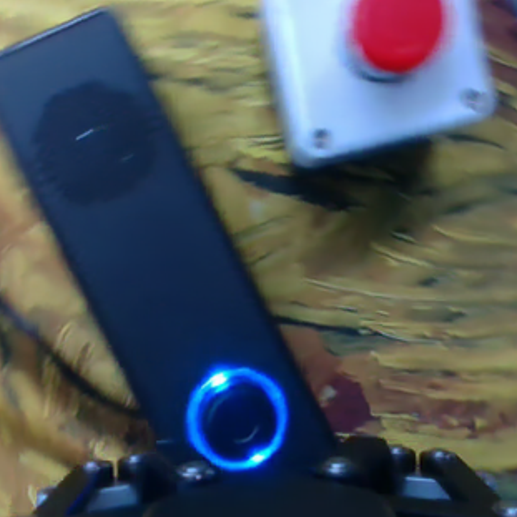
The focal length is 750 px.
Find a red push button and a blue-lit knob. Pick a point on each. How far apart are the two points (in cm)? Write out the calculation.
Red push button: at (399, 9), depth: about 23.9 cm
Blue-lit knob: at (236, 406), depth: about 27.0 cm
Gap in the image plane: about 14.4 cm
Depth gap = 27.0 - 23.9 = 3.1 cm
Straight-line distance = sqrt(gap in the image plane^2 + depth gap^2) = sqrt(14.4^2 + 3.1^2) = 14.7 cm
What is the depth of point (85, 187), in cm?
27.0
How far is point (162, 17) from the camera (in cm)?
32.8
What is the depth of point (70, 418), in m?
0.32
